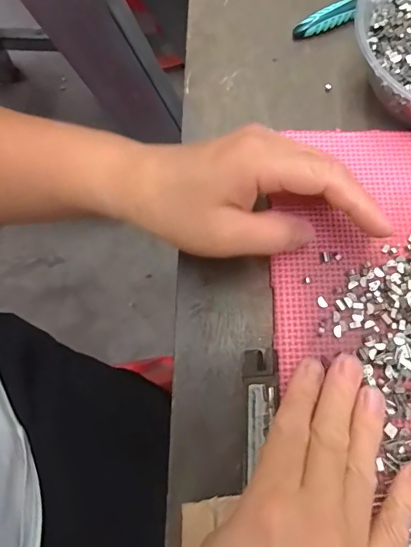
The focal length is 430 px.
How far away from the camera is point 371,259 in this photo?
25.4 cm

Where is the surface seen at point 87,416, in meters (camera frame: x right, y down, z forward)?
(-0.104, 0.127, 0.432)

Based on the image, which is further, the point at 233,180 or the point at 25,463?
the point at 25,463

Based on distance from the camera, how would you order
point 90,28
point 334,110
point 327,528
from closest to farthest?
point 327,528 → point 334,110 → point 90,28

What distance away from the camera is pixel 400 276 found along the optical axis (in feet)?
0.82

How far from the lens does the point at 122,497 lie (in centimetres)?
39.9

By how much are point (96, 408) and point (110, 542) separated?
0.10 meters

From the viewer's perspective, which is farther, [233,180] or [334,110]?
[334,110]

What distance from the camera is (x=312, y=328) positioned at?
251mm

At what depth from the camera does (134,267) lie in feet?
3.27

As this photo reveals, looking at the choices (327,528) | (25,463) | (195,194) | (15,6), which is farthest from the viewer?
(15,6)

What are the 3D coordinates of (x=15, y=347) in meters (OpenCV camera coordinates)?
(-0.173, 0.065, 0.441)

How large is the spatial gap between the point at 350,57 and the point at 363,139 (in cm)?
7.7

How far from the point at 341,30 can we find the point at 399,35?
0.07 metres

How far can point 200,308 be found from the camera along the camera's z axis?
0.912 ft

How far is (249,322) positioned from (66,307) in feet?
2.68

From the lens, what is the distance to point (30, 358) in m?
0.44

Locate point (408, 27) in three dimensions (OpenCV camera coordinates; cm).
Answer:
(13.5, -16.5, 25.6)

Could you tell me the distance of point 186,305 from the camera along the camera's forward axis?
0.28 m

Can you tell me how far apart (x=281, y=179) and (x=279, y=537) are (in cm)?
14.4

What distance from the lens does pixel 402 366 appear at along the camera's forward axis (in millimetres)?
238

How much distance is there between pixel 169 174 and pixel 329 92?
0.524 feet
